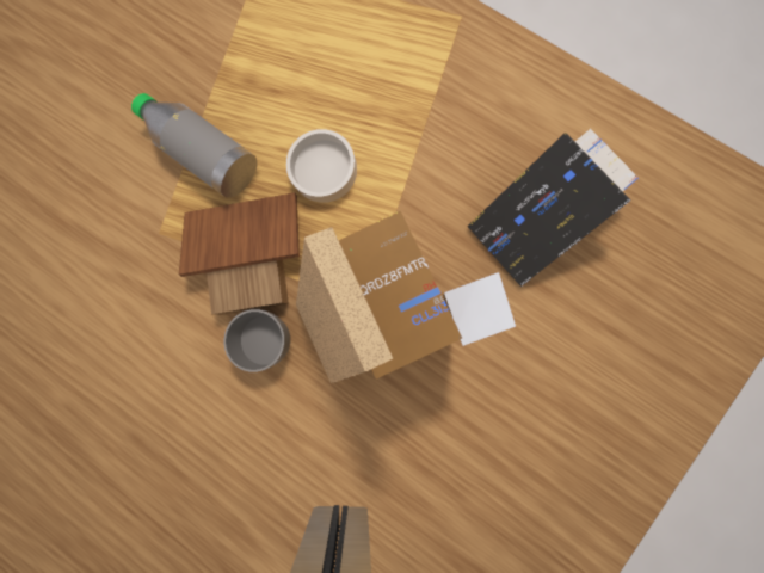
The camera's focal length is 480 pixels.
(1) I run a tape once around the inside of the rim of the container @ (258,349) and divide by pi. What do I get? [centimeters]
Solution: about 6.7 cm
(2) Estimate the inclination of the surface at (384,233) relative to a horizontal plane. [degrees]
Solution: about 0 deg
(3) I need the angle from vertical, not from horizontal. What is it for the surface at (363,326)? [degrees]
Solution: about 72 deg
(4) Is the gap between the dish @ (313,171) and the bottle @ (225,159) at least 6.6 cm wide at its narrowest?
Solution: no
